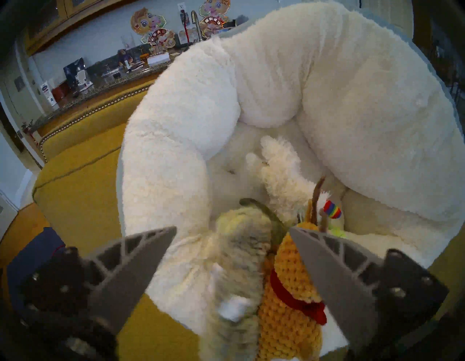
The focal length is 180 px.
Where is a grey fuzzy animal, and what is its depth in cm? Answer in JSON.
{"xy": [230, 339], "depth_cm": 13.8}
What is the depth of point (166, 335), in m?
0.281
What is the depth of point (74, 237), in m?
0.394
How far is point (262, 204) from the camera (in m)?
0.294
